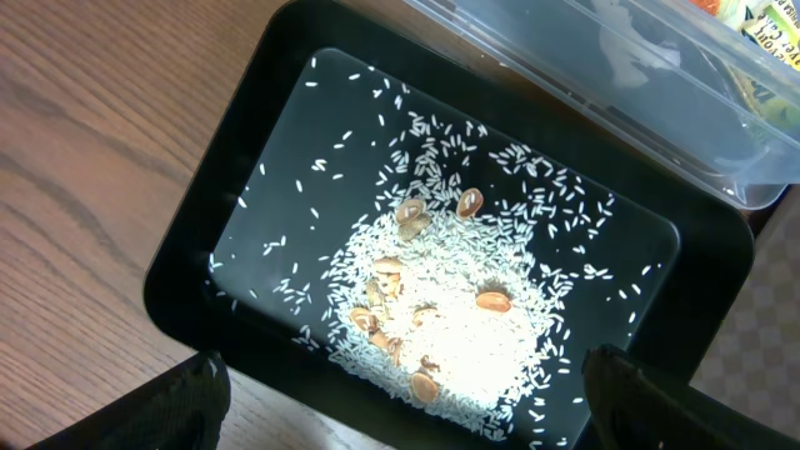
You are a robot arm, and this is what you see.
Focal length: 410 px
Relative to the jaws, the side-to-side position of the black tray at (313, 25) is 0.048m left.
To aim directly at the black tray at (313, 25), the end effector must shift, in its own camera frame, up.
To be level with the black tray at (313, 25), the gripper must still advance 0.174m.
